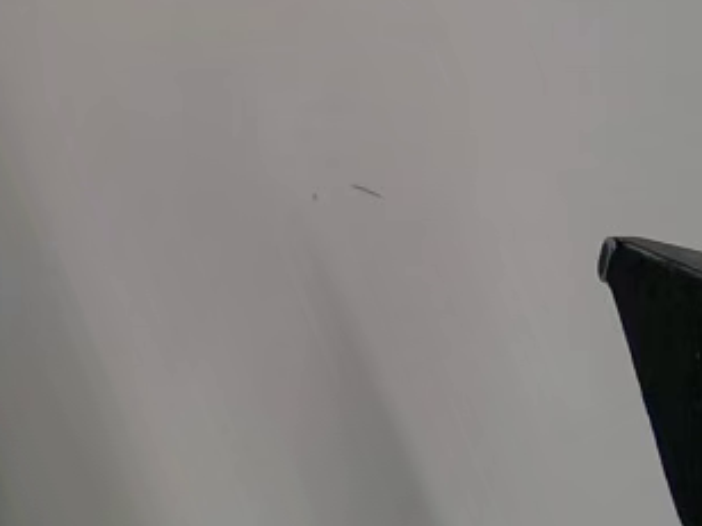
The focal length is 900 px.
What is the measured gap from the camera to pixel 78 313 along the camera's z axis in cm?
15.8

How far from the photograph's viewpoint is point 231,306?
0.162m

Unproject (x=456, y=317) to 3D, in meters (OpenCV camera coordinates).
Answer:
(0.019, 0.010, 0.165)

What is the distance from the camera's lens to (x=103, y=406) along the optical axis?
0.150 metres

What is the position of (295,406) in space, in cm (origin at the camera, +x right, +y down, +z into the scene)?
(-1.0, 2.4, 15.5)

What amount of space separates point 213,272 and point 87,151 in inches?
1.46

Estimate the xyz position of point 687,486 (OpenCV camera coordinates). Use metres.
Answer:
(0.031, 0.021, 0.089)

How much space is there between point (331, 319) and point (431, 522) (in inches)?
1.50

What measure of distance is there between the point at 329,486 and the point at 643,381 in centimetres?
6.5

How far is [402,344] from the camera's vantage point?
162 mm

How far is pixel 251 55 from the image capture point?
189mm

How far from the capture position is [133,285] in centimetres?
16.1

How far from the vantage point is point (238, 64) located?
187mm

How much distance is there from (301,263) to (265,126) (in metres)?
0.032

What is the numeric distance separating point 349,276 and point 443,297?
17 millimetres

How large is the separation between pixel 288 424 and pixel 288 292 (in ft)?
0.080

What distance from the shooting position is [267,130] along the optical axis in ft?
0.591

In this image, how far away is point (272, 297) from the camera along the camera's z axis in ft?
0.537
